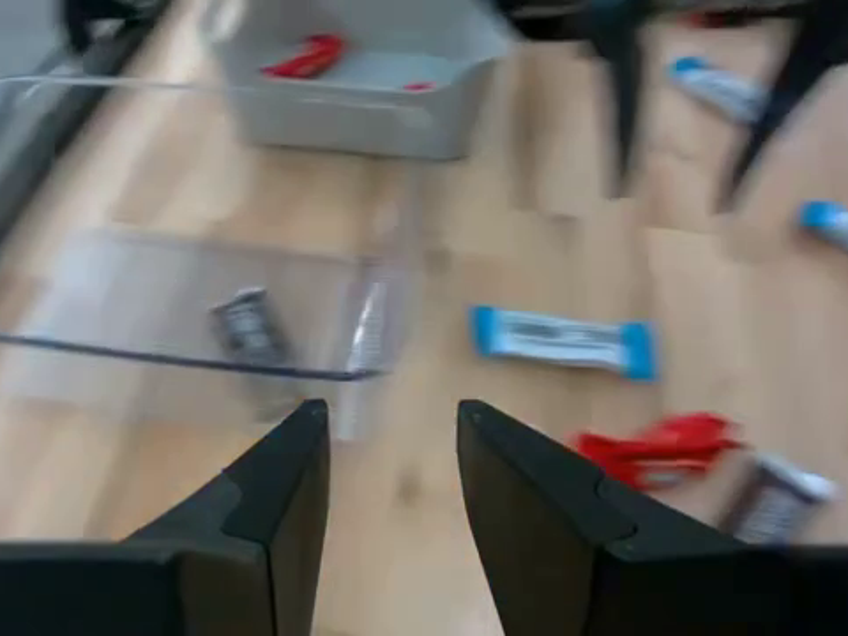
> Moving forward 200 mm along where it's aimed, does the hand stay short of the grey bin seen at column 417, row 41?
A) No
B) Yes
B
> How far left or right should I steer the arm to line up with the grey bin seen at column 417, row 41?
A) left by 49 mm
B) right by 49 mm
B
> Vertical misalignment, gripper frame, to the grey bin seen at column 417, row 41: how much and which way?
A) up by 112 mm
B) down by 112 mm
A
